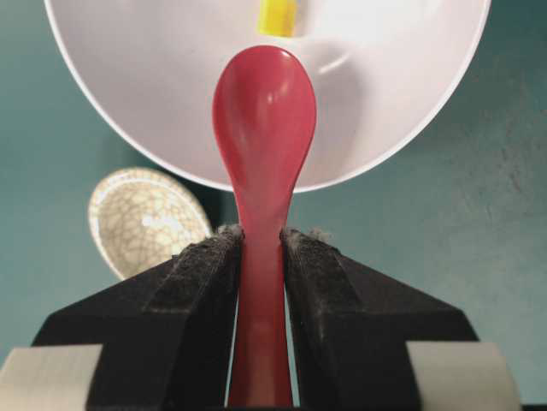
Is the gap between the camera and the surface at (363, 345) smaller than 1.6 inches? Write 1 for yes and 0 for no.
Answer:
0
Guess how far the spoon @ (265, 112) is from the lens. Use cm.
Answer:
18.1 centimetres
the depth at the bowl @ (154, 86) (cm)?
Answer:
22.2 centimetres
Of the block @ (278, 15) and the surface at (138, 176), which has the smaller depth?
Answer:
the block @ (278, 15)
